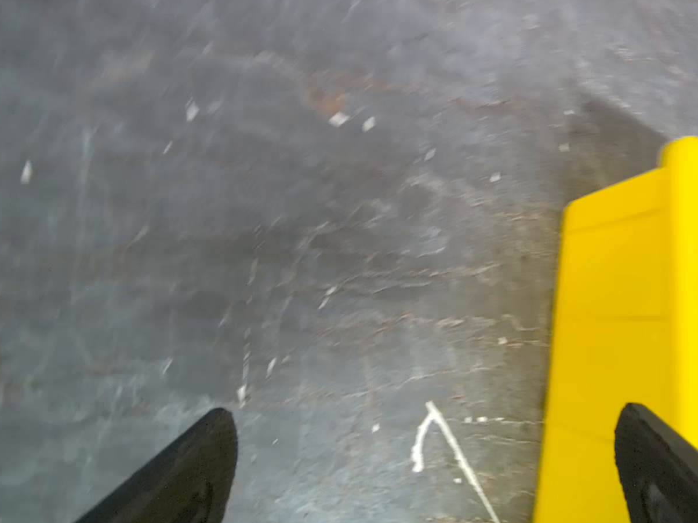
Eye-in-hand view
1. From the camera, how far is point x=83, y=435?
Roughly 152 mm.
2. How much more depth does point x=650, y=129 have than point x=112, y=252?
Roughly 78 mm.
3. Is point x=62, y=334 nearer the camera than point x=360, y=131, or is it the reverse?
Point x=62, y=334.
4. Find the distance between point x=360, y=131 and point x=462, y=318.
Roughly 98 mm.
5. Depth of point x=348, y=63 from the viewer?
Roughly 189 mm.
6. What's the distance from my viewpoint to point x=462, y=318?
Roughly 185 mm.
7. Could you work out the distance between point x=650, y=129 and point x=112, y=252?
Roughly 320 mm.
